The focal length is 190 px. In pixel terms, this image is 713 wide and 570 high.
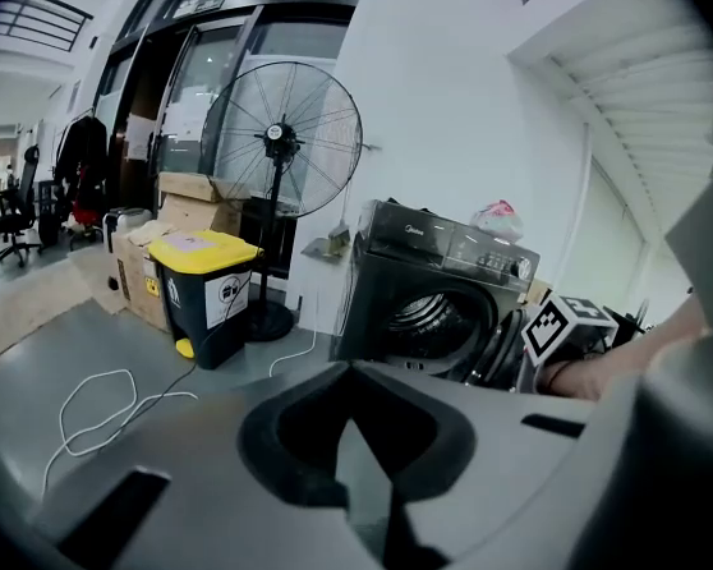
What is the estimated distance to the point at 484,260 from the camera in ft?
1.58

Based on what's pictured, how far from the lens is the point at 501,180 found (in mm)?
1080

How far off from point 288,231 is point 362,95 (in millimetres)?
1151

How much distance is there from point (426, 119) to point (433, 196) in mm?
497

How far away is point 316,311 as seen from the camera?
1203 millimetres

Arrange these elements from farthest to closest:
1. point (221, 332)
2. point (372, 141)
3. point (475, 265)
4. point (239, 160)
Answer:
point (239, 160) → point (372, 141) → point (221, 332) → point (475, 265)

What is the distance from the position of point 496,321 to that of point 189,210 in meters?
1.65

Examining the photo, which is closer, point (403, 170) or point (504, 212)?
point (504, 212)

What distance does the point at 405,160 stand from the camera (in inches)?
40.30

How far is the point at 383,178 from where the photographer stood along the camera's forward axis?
1061 millimetres

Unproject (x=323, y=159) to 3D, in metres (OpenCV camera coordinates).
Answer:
(-0.184, -0.727, 0.973)

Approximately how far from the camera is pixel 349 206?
3.636 feet

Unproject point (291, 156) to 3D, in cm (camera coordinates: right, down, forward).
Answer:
(-31.5, -63.1, 80.4)

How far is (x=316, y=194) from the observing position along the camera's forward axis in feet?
3.44

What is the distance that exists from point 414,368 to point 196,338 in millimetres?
882

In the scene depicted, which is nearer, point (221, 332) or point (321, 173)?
point (221, 332)

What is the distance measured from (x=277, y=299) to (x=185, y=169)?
143.4 centimetres

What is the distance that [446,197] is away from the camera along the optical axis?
3.665 feet

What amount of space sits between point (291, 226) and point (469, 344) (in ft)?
4.83

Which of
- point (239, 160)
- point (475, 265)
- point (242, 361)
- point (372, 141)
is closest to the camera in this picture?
point (475, 265)

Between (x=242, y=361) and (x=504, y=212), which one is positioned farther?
(x=242, y=361)

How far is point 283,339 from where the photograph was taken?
3.598ft

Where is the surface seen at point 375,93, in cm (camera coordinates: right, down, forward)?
(12.5, -114.2, 85.0)
